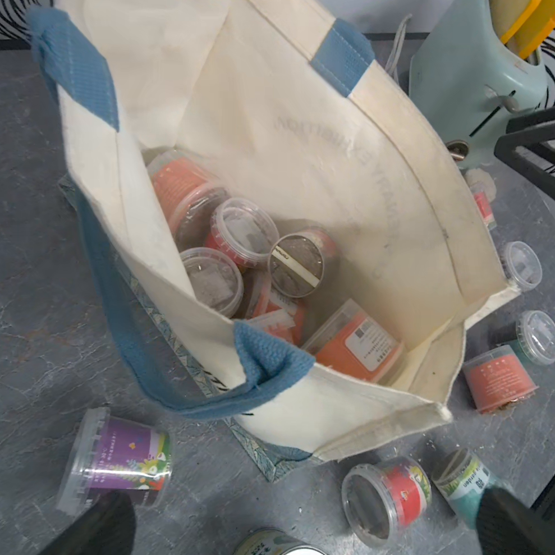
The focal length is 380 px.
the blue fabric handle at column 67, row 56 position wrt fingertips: left 0.103 m; up 0.101 m; forward 0.127 m
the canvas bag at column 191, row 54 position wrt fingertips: left 0.091 m; up 0.113 m; forward 0.286 m
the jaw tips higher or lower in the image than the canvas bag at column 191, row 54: lower
